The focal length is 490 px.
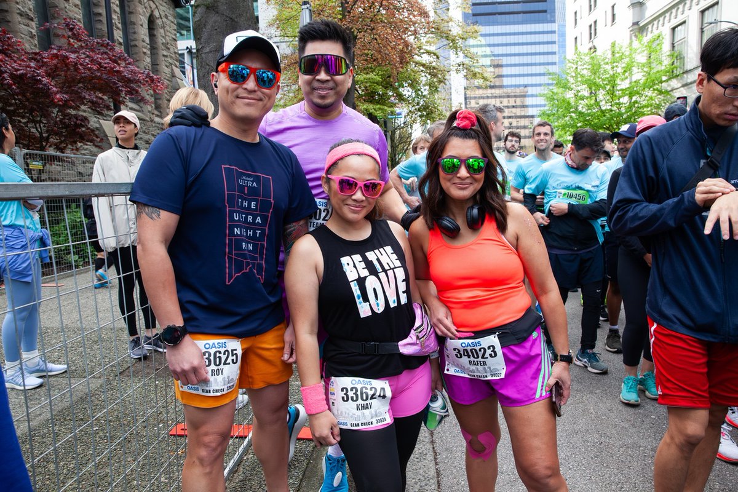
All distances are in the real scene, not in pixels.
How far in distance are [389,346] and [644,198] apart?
55.6 inches

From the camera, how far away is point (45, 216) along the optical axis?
168 cm

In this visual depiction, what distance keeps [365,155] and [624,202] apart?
1.28 m

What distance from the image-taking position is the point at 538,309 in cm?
445

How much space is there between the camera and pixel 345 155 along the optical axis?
7.00 feet

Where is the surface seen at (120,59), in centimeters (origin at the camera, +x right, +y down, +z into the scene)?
(-573, -430, 1133)

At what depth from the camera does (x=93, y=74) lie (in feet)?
34.3

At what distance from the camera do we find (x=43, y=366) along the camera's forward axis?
6.37 feet

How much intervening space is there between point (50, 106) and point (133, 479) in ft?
32.5

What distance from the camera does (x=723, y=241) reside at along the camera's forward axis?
209 cm

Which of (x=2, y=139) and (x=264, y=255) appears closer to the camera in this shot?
(x=264, y=255)

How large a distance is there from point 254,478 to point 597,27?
5376 cm

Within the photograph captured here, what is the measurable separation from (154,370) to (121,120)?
325cm

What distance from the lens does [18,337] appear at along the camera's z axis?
1.55 metres

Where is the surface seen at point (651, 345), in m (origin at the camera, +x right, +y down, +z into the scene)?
(1.35, 0.47, 2.35)

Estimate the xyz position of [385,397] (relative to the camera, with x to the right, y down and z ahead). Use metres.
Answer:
(0.07, 0.63, 2.05)

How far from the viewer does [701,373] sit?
7.09 ft

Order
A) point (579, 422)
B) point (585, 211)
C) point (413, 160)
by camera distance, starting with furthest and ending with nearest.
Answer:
point (413, 160) → point (585, 211) → point (579, 422)

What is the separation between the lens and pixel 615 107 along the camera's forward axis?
31844 millimetres

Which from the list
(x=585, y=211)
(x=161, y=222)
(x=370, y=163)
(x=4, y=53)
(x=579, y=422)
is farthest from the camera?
(x=4, y=53)

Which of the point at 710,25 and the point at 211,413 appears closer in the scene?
the point at 211,413

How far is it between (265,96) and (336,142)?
50cm

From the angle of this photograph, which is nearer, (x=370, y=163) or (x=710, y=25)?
(x=370, y=163)
